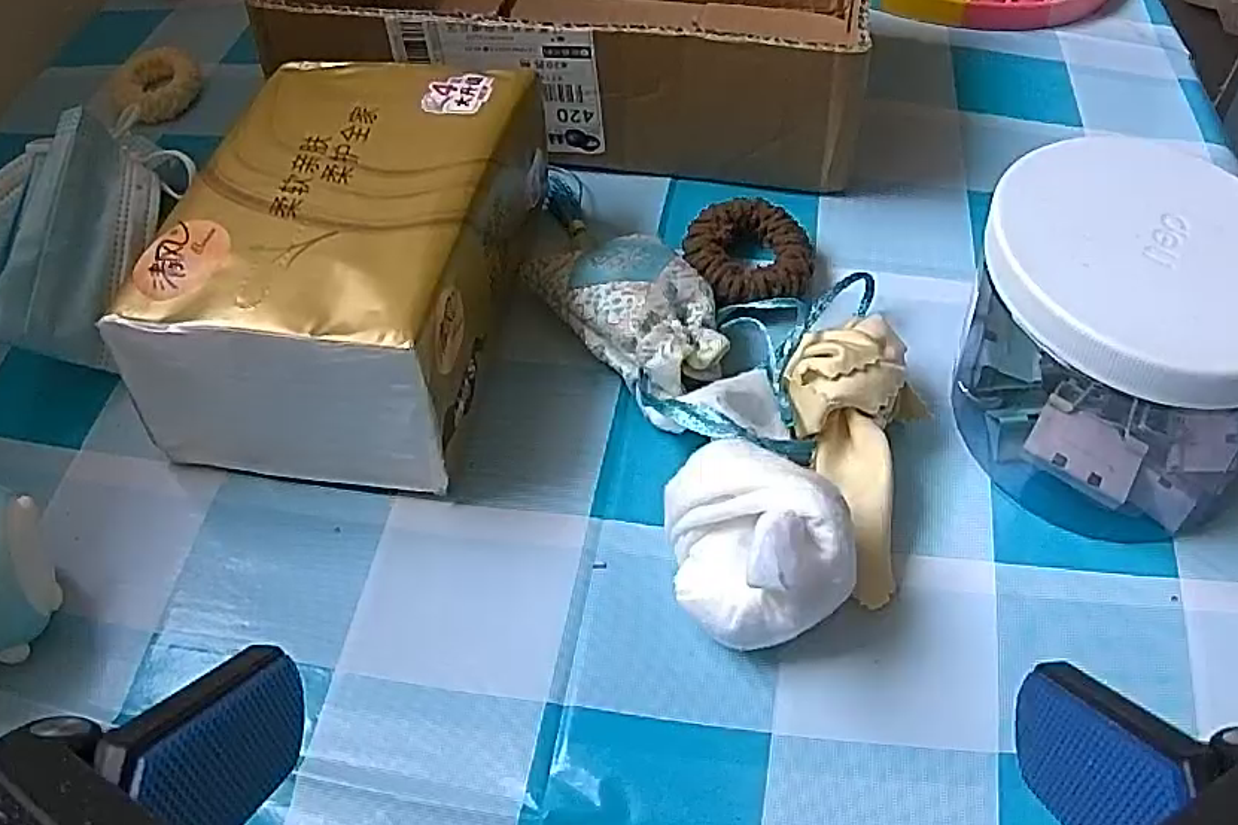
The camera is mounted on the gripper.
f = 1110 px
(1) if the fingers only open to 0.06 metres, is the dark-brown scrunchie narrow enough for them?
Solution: yes
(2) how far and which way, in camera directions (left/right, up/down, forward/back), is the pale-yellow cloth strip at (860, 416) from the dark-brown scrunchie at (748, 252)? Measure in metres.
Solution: 0.025 to the right, 0.056 down, 0.076 back
